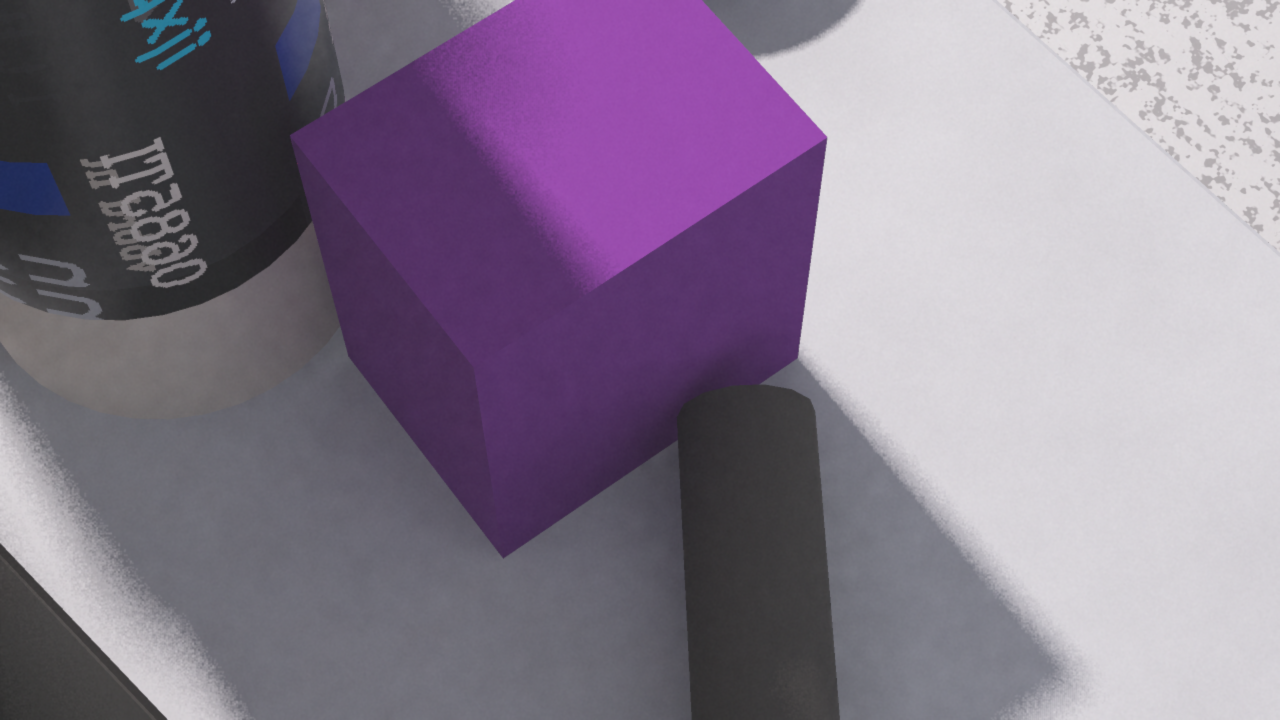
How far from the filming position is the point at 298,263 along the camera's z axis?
0.395m

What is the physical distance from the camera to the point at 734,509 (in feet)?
1.255

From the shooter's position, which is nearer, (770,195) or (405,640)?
(770,195)

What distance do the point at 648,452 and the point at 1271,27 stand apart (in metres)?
0.994

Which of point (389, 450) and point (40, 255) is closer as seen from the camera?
point (40, 255)

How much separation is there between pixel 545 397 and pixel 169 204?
67 millimetres

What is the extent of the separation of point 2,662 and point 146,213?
0.292 feet

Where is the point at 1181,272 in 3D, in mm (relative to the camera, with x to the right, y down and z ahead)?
(104, -17, 431)

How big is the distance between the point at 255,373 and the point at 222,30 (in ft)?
0.322

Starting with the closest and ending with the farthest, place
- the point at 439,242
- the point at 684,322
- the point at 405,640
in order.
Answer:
the point at 439,242, the point at 684,322, the point at 405,640

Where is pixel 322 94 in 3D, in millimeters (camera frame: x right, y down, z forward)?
(-53, -44, 375)

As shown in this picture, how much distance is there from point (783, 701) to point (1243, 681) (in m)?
0.087

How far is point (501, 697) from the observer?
394mm

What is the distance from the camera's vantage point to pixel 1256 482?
0.412 m

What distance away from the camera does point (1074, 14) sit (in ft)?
4.313

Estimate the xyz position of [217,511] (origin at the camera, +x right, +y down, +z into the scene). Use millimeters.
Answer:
(-77, 28, 410)

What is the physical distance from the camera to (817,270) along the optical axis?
432 mm

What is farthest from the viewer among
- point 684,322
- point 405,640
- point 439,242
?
point 405,640

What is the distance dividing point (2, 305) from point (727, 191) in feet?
0.435

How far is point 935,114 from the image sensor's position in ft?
1.469

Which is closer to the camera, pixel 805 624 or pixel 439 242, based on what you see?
pixel 439 242

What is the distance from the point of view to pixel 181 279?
1.229 ft

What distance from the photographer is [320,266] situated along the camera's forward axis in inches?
15.91
